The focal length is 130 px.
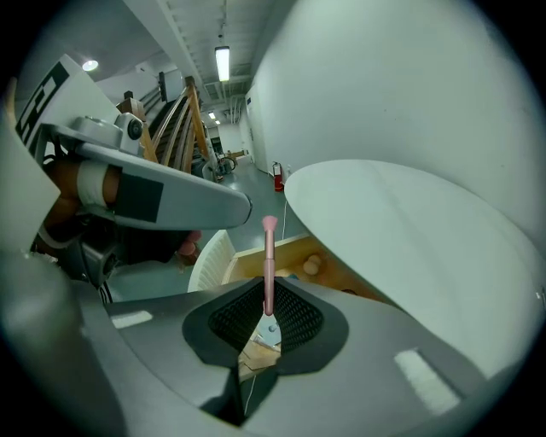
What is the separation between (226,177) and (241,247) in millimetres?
2619

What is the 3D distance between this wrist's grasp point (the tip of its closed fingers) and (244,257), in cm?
17.7

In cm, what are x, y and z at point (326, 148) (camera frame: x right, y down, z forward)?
(41.4, -49.4, 85.7)

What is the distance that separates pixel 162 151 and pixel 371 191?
1.621 metres

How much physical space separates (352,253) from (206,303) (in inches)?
4.50

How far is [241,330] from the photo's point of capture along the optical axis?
7.3 cm

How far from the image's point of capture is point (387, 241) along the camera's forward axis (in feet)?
0.325

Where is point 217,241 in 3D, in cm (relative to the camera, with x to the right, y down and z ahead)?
(-9.7, 4.9, 22.1)

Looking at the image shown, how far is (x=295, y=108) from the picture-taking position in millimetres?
1045

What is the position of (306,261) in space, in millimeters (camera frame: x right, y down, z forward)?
(99, 129, 338)

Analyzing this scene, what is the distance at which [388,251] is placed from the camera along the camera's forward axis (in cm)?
9.0

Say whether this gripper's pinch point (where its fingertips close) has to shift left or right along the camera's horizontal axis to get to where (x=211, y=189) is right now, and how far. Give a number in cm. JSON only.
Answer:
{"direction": "left", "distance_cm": 2.5}

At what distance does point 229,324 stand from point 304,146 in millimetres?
1343

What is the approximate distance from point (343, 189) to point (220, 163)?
379.5 cm

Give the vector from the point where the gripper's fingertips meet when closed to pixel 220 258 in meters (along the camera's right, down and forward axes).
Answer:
(-0.086, 0.027, 0.117)

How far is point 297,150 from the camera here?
4.254 feet

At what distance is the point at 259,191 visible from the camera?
2.199 metres

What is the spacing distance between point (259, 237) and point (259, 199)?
0.830m

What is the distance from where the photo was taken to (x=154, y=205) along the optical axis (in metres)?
0.048

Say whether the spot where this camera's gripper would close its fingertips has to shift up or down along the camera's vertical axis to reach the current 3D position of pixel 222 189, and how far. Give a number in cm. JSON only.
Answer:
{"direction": "up", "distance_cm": 6.7}

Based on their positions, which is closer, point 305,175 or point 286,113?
point 305,175

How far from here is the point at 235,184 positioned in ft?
8.741

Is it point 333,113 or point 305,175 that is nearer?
point 305,175

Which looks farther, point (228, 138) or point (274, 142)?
point (228, 138)

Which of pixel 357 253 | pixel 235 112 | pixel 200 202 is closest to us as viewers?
pixel 200 202

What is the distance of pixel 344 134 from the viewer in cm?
64.9

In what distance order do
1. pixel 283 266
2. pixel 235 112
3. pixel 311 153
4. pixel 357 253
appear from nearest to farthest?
pixel 357 253, pixel 283 266, pixel 311 153, pixel 235 112
